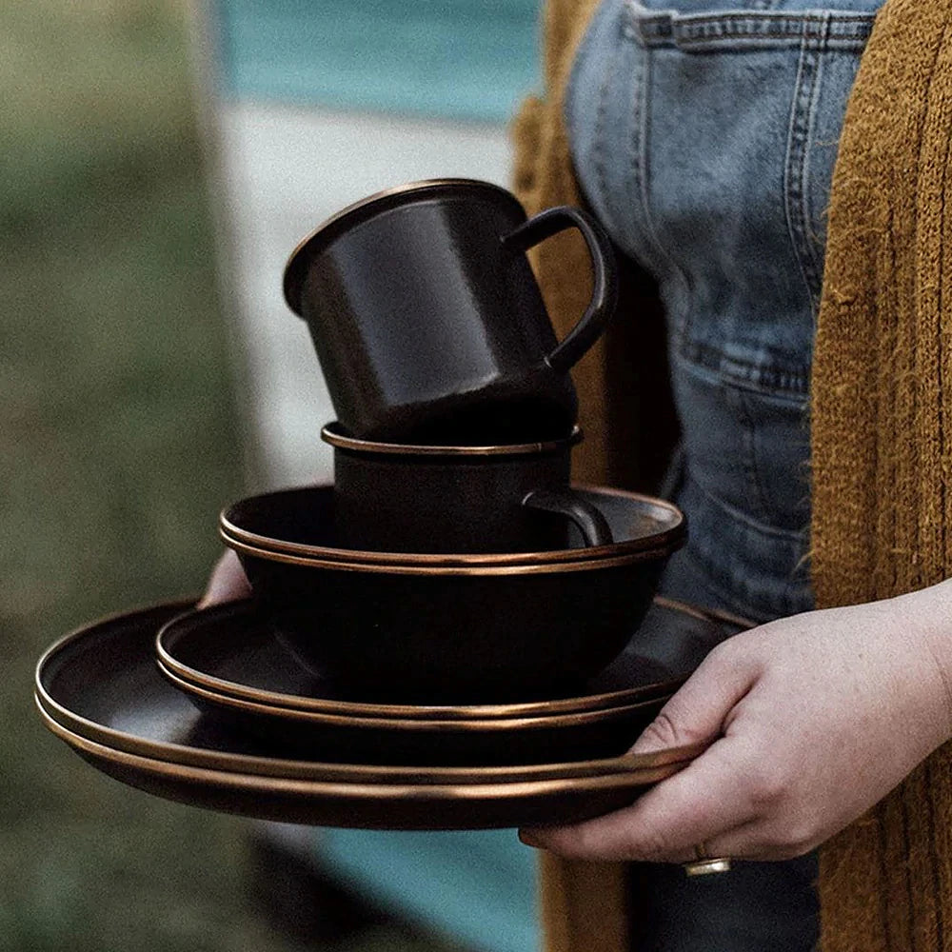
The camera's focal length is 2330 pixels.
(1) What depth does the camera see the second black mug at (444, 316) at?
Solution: 79.6 centimeters
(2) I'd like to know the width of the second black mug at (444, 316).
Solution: 9.3 centimeters
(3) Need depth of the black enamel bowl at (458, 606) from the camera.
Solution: 76.7 centimeters
